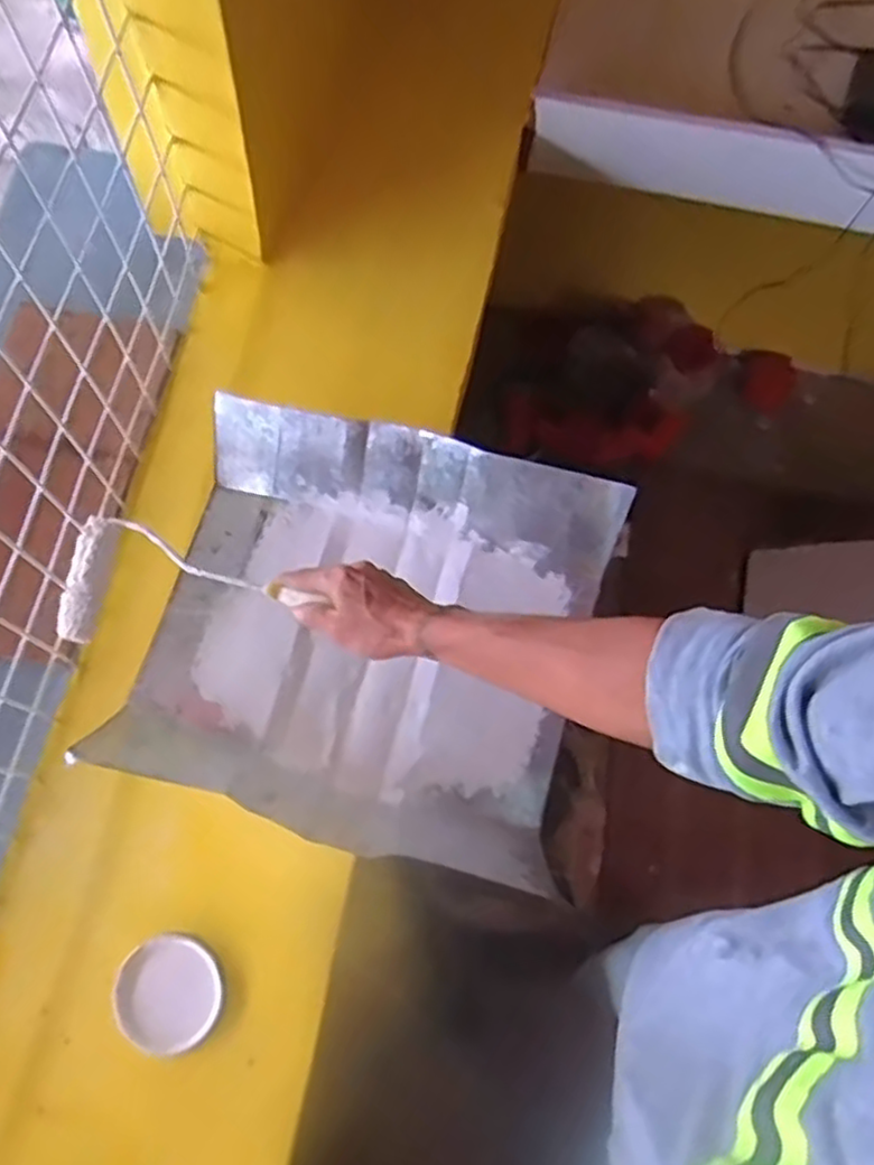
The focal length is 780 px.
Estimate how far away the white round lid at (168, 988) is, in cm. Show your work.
Edges: (168, 934), (168, 1058)
Physical size ≈ 10.6 cm
Size in the image = 1058 − 934 = 124 px
Distance from the camera = focal length × physical size ÷ size in the image = 780 × 10.6 ÷ 124 = 66.7 cm
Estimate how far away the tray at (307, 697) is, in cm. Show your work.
Edges: (69, 750), (553, 882)
Physical size ≈ 45.5 cm
Size in the image = √((553 − 69)² + (882 − 750)²) = 502 px
Distance from the camera = focal length × physical size ÷ size in the image = 780 × 45.5 ÷ 502 = 70.7 cm
